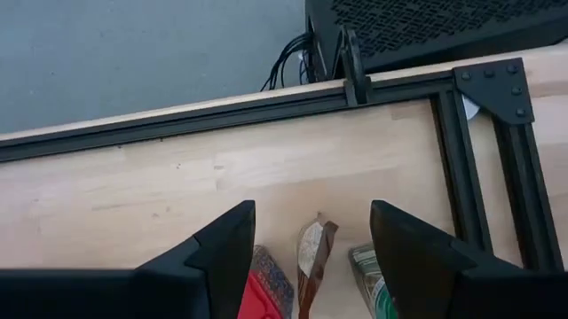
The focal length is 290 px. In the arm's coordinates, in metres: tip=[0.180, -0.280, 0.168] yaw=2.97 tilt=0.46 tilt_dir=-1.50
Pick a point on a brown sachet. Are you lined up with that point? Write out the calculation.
Brown sachet: pixel (320, 237)
Spot straight below the gripper: (316, 195)
Gap right in the picture ~ 0.003 m
Gap up in the picture ~ -0.023 m
Picture right, in the arm's axes = (cos(yaw), sin(yaw)) = (cos(2.97), sin(2.97)) = (-0.985, 0.171)
Picture up, in the arm's axes = (-sin(yaw), cos(yaw)) = (-0.171, -0.985)
Move = gap right * picture right + gap up * picture up = 0.003 * (-0.985, 0.171) + (-0.023) * (-0.171, -0.985) = (0.001, 0.023) m
Goal = tip + move = (0.180, -0.280) + (0.001, 0.023) = (0.181, -0.257) m
Distance to move = sqrt(0.001**2 + 0.023**2) = 0.023 m
Lined up (within 0.02 m)? 0.023 >= 0.02, so no
